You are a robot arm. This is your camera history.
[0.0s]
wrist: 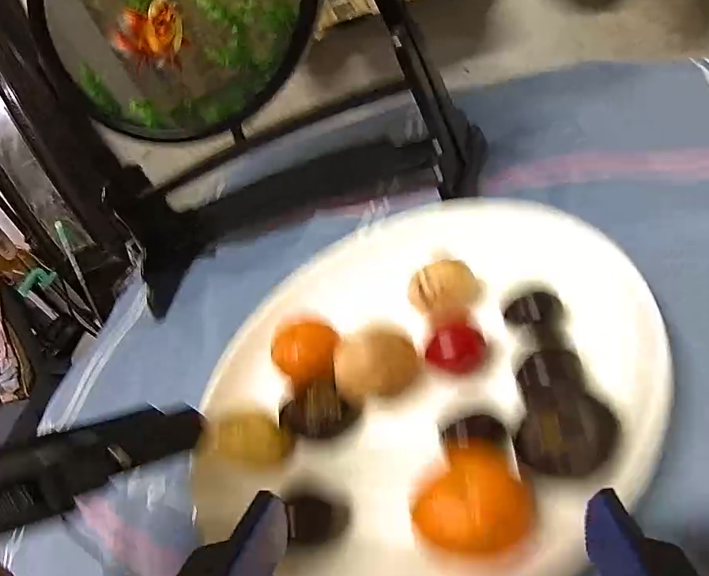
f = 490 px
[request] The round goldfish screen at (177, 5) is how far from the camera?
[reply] 32.9 cm.
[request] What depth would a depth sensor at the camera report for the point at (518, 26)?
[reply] 81.8 cm.
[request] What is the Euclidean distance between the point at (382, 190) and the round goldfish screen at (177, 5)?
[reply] 25.1 cm.
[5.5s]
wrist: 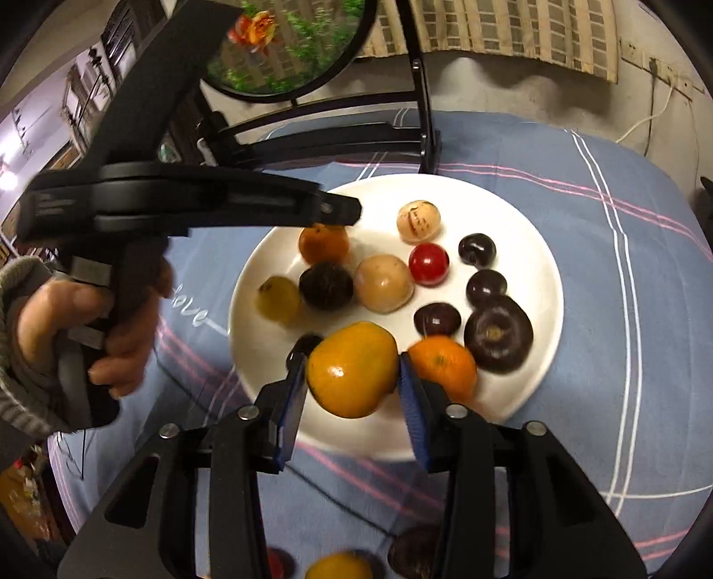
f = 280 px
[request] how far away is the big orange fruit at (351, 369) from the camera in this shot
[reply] 9.9 cm.
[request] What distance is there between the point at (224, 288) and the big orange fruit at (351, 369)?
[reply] 22.7 cm.
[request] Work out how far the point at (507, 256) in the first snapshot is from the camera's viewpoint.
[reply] 26.9 cm.
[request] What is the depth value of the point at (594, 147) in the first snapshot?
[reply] 32.0 cm.
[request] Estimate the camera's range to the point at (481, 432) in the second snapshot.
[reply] 6.2 cm.
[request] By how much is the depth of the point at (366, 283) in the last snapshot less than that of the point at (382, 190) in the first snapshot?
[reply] 24.6 cm.
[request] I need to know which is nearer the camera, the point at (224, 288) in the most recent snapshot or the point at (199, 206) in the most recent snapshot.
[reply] The point at (199, 206) in the most recent snapshot.
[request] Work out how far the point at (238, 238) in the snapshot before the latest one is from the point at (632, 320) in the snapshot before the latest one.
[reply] 42.2 cm.
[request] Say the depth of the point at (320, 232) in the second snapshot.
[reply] 22.7 cm.
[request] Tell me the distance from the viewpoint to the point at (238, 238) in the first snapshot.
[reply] 52.2 cm.
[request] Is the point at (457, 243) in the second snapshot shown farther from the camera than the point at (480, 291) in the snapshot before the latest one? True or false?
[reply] False.
